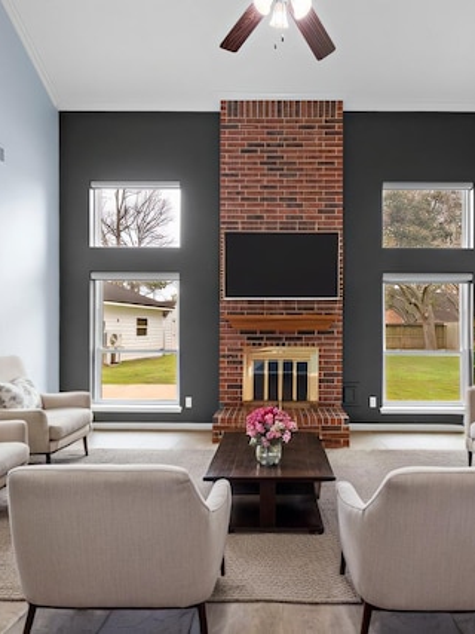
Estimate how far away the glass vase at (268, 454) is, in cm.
326.2
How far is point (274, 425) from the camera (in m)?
3.252
